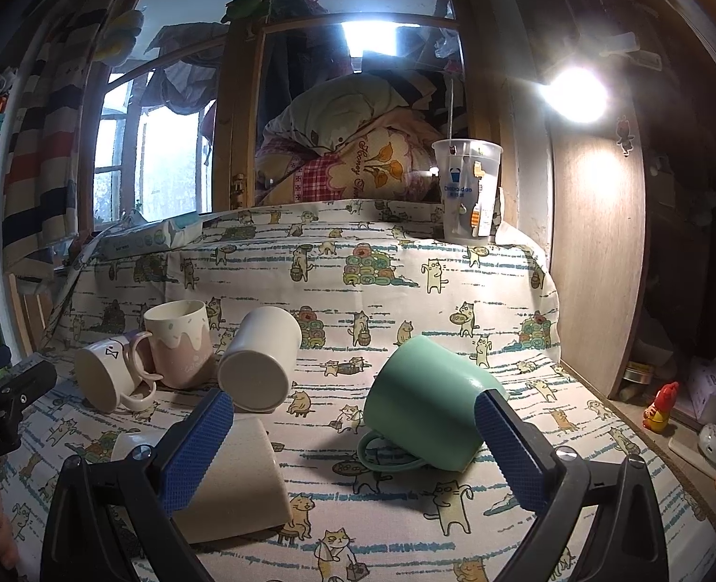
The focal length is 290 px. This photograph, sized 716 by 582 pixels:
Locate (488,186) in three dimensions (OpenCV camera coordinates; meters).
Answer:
(0.194, -0.157, 0.383)

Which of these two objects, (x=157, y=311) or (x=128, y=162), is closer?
(x=157, y=311)

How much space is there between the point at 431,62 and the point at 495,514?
136.0 cm

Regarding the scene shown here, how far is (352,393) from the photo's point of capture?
306 millimetres

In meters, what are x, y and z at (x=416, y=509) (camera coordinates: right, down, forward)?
(0.041, 0.150, 0.157)

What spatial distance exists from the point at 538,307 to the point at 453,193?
0.771 feet

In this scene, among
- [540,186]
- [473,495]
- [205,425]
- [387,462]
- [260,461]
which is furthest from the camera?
[540,186]

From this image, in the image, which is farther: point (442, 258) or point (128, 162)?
point (128, 162)

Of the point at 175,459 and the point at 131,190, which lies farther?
the point at 131,190

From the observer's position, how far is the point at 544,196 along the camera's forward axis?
411 mm

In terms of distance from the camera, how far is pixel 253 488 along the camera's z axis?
12.1cm

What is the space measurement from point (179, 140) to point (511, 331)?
214.3cm

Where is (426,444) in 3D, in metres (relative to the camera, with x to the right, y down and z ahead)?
(0.048, 0.106, 0.179)

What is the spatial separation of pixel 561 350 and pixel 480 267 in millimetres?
187

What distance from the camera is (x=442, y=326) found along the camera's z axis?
16.38 inches

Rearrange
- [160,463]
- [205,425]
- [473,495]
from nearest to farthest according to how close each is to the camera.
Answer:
[160,463] < [205,425] < [473,495]

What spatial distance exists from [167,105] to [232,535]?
105.0 centimetres

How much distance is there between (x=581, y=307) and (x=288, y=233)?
1.613 ft

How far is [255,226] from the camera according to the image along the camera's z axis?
524mm

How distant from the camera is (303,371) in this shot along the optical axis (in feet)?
1.154

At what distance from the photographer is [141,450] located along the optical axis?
0.187 feet

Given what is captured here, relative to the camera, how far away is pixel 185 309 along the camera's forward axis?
0.333m

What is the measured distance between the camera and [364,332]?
42.6 cm
